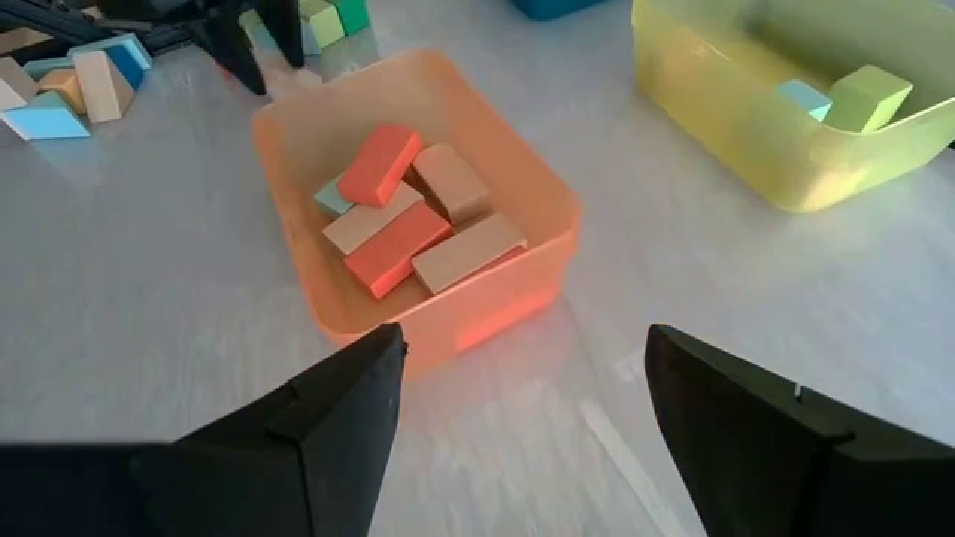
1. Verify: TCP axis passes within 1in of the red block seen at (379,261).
no
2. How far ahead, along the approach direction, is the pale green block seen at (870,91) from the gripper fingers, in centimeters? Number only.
21.6
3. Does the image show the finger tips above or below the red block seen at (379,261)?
below
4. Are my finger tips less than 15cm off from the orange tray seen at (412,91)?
no
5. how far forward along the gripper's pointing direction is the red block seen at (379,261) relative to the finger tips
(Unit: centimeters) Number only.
16.4
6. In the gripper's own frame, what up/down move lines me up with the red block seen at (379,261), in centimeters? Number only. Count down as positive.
3.8
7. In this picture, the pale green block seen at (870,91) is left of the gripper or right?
right
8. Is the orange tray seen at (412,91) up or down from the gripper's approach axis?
up
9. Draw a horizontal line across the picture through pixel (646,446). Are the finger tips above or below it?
above
